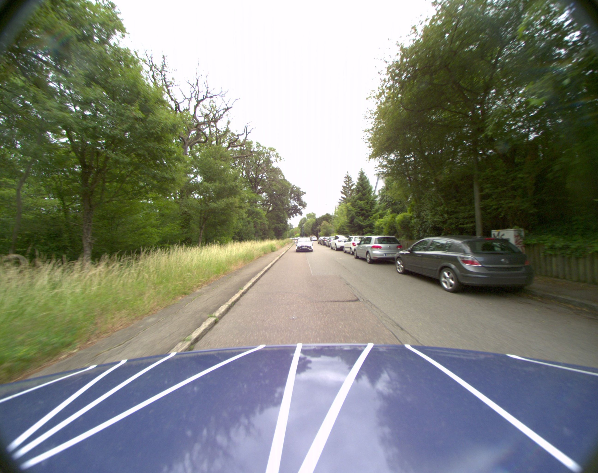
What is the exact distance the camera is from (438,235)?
11.3 meters

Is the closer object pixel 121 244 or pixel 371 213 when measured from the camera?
pixel 121 244

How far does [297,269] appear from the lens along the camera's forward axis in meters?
10.5

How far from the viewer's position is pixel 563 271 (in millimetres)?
5593

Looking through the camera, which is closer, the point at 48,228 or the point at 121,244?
the point at 48,228

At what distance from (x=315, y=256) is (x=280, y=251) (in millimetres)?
6638

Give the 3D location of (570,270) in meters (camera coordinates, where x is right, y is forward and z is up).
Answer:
(7.04, 5.46, -0.81)

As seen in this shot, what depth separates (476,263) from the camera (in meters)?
4.81

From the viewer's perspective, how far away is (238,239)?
99.2 ft

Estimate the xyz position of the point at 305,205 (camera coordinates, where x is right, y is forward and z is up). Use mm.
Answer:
(1637, 64241, 10290)

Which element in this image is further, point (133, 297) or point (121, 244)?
point (121, 244)

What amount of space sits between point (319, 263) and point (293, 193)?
172 ft

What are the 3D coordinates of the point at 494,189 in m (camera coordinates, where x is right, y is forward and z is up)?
(7.82, 8.43, 1.98)

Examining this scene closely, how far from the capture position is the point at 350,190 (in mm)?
53566

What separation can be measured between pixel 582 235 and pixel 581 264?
4.91 feet

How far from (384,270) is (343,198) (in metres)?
44.7

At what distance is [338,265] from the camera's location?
449 inches

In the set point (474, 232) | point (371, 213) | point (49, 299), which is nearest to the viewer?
point (49, 299)

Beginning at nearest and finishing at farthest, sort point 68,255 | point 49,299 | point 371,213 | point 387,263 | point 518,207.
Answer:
point 49,299 → point 518,207 → point 68,255 → point 387,263 → point 371,213

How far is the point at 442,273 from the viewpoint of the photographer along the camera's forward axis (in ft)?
18.5

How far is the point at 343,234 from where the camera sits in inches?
1464

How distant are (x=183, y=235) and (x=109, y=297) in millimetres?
12888

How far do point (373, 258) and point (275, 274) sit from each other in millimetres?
4910
